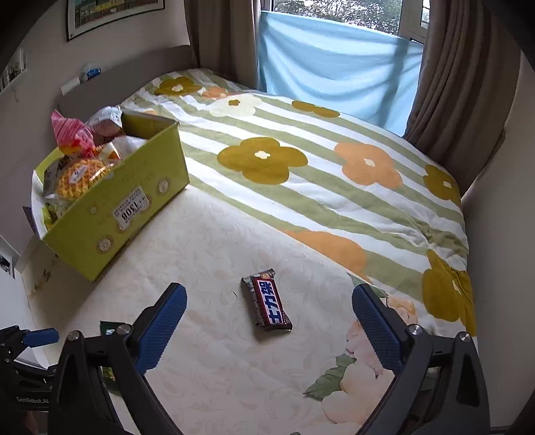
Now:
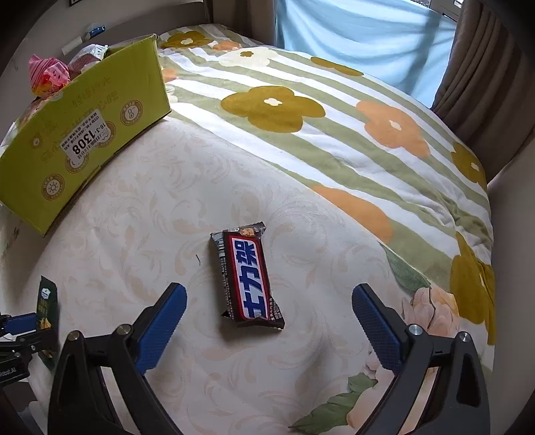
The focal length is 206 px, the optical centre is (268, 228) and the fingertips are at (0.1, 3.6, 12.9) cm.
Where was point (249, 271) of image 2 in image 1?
[269, 298]
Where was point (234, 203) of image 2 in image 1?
[252, 257]
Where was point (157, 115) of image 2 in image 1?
[181, 186]
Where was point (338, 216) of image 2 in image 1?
[318, 259]
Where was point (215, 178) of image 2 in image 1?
[237, 241]
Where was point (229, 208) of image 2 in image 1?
[250, 261]
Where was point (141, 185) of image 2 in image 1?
[182, 246]
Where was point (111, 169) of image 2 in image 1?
[149, 230]
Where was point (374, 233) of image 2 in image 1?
[346, 266]
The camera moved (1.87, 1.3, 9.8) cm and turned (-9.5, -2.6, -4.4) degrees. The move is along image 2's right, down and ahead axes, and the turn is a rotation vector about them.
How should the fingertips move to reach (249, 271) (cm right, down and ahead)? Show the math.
Match in image 1: (269, 298)
Lens distortion: small
Corrected for the turn = (269, 298) rotated by (9.5, 2.6, 4.4) degrees = (274, 262)
Parallax in x = 274 − 249 = 25 px
Pixels from centre = 274 − 268 = 6 px
Depth = (focal length × move right − pixels from centre × move ahead) / parallax = (206 × 1.87 − 6 × 9.8) / 25 = (385.22 − 58.8) / 25 = 326.42 / 25 = 13.1 cm
Right of the camera = (x − centre x) × depth / focal length = (249 − 268) × 13.1 / 206 = -1.2 cm
Down from the camera = (y − centre y) × depth / focal length = (271 − 228) × 13.1 / 206 = 2.7 cm
From the fingertips = (right, down, depth) − fingertips = (-1.2, 2.7, 13.1) − (0.1, 3.6, 12.9) = (-1.3, -0.9, 0.2) cm
Between the fingers? yes
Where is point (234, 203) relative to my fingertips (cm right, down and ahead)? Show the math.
Match in image 1: (252, 257)
Lens distortion: small
Corrected for the turn = (252, 257) rotated by (9.5, 2.6, 4.4) degrees = (261, 222)
Parallax in x = 261 − 234 = 27 px
Pixels from centre = 261 − 268 = -7 px
Depth = (focal length × move right − pixels from centre × move ahead) / parallax = (206 × 1.87 − (-7) × 9.8) / 27 = (385.22 − (-68.6)) / 27 = 453.82 / 27 = 16.8 cm
Right of the camera = (x − centre x) × depth / focal length = (234 − 268) × 16.8 / 206 = -2.8 cm
Down from the camera = (y − centre y) × depth / focal length = (203 − 228) × 16.8 / 206 = -2.0 cm
From the fingertips = (right, down, depth) − fingertips = (-2.8, -2.0, 16.8) − (0.1, 3.6, 12.9) = (-2.9, -5.6, 3.9) cm
Between the fingers? no
